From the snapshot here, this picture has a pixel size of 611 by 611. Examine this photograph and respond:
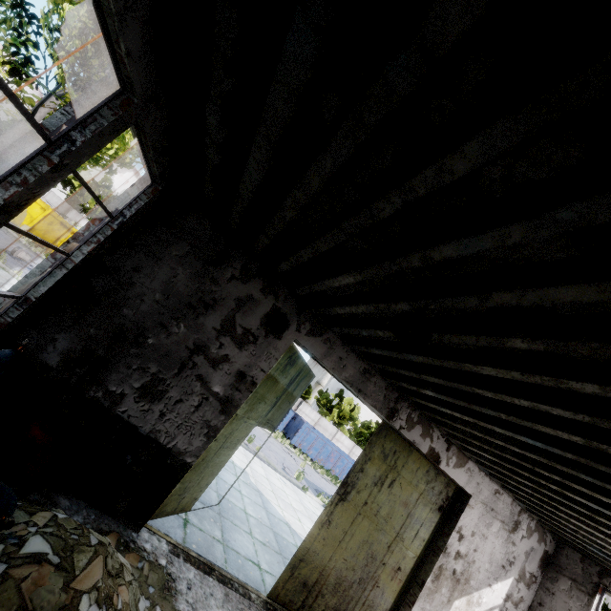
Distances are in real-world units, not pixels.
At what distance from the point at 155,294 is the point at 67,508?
125 inches

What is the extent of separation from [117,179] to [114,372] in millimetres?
65147

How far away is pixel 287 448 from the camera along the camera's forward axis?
2334 centimetres

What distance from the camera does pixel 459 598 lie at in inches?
263

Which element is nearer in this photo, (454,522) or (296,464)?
(454,522)

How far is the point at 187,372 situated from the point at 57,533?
2.40m

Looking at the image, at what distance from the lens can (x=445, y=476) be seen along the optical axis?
7.06 metres

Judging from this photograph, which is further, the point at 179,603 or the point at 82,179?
the point at 179,603

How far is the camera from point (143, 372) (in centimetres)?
483

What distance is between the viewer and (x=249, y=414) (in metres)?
6.18

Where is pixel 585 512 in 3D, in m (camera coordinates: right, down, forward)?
(4.31, 3.18, 4.70)

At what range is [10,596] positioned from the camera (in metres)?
2.38

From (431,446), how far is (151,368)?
5.85 metres

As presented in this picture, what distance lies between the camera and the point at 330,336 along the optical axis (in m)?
5.94

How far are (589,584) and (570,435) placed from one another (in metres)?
7.25

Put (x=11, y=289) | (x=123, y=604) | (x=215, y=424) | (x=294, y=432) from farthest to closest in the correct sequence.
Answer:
(x=294, y=432), (x=215, y=424), (x=11, y=289), (x=123, y=604)

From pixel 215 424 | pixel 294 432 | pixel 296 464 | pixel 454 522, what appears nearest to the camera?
pixel 215 424

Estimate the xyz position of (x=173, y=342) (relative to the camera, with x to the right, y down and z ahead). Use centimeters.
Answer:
(-216, 60, 500)

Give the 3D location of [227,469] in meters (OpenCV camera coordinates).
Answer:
(-2.63, 5.54, 10.34)

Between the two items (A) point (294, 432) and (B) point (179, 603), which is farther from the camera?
(A) point (294, 432)

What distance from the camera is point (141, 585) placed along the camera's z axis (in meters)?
3.97

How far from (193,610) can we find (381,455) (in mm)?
4042

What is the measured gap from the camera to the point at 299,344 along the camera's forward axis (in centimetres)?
594
